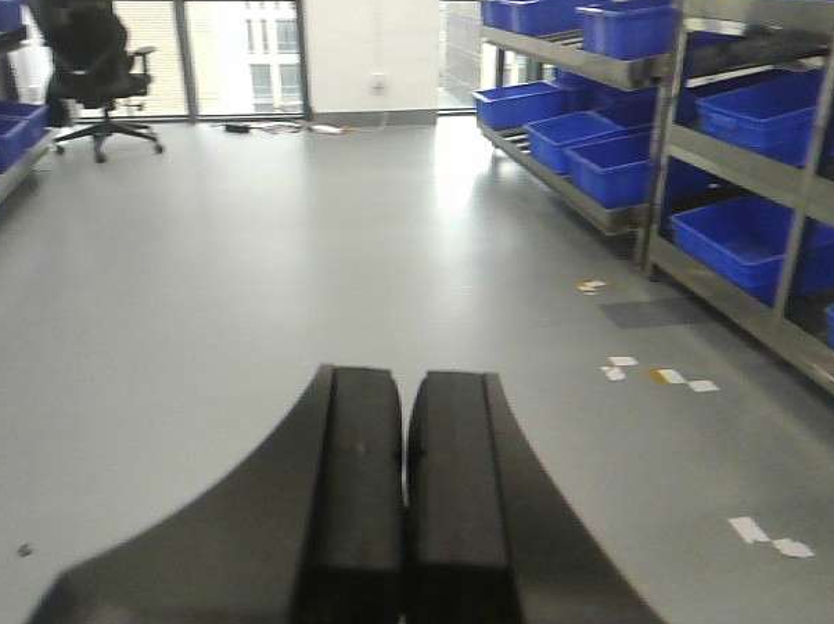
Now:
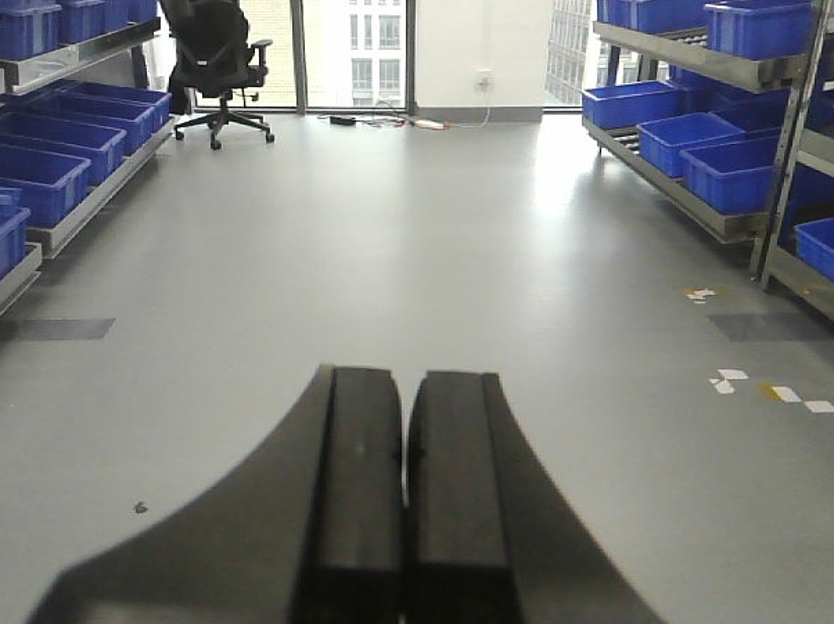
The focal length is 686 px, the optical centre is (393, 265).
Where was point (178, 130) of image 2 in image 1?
[57, 144]
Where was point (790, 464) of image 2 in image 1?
[678, 443]
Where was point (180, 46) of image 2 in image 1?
[55, 55]
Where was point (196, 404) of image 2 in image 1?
[84, 437]
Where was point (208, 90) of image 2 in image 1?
[88, 101]
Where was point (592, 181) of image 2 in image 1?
[489, 181]
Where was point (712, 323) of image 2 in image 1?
[603, 312]
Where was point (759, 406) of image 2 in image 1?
[648, 389]
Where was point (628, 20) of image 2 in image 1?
[509, 23]
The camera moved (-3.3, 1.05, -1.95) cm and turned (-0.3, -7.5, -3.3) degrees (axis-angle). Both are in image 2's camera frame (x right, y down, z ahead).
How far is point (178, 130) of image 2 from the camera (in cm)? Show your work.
Same point in image 1: (57, 144)
Lens distortion: small
Corrected for the turn = (57, 144) rotated by (0.3, 7.5, 3.3) degrees = (169, 131)
Parallax in x = 169 − 178 = -9 px, too small to triangulate
Depth ≈ 435.9 cm
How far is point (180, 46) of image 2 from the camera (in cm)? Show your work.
Same point in image 1: (55, 55)
Lens distortion: small
Corrected for the turn = (55, 55) rotated by (0.3, 7.5, 3.3) degrees = (172, 46)
Parallax in x = 172 − 180 = -8 px, too small to triangulate
Depth ≈ 402.0 cm
